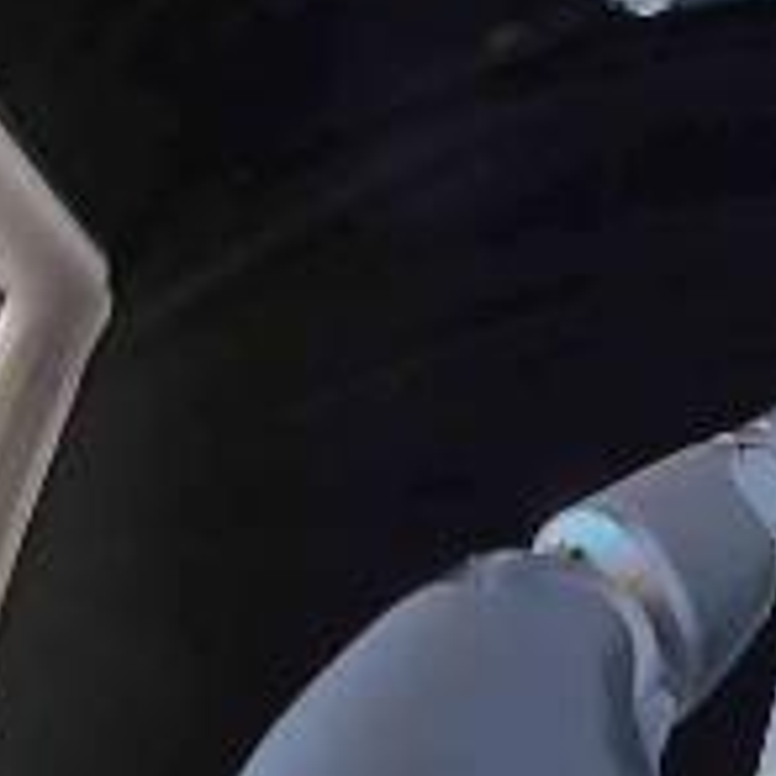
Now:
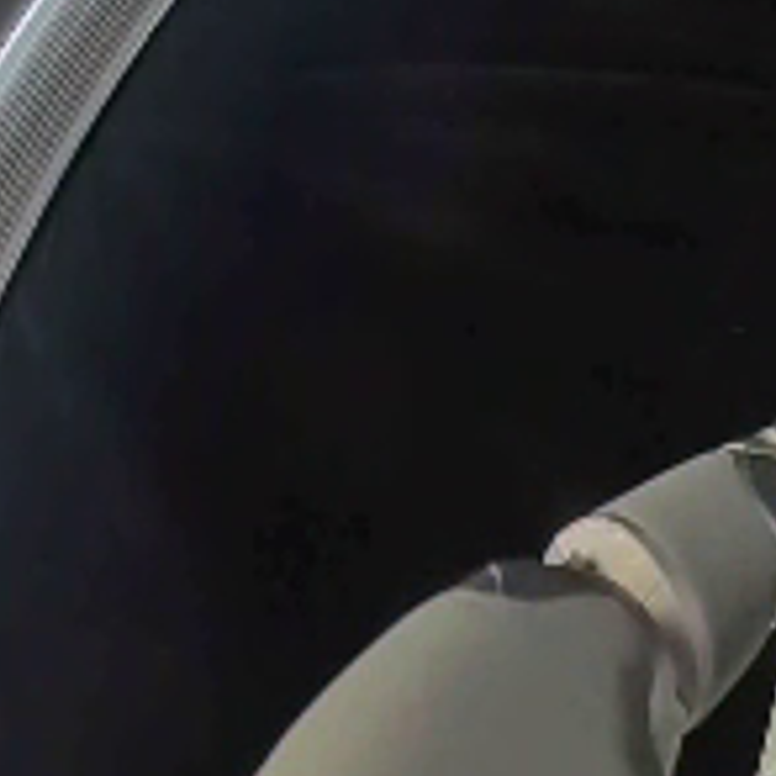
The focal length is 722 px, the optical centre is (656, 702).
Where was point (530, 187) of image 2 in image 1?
[408, 480]
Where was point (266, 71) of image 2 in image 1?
[151, 472]
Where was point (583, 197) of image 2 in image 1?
[457, 468]
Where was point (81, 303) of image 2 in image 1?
[35, 744]
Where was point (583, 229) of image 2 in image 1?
[464, 496]
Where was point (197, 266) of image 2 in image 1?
[132, 673]
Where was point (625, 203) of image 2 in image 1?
[495, 455]
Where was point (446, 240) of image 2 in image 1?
[347, 560]
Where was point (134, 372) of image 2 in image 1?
out of view
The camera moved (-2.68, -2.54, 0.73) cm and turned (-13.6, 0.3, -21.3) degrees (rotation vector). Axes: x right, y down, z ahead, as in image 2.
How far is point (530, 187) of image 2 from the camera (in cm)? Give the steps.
Same point in image 1: (408, 480)
Lens distortion: too large to triangulate
Depth: about 74.7 cm
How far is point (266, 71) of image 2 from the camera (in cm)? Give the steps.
Same point in image 1: (151, 472)
Lens distortion: too large to triangulate
Depth: about 82.9 cm
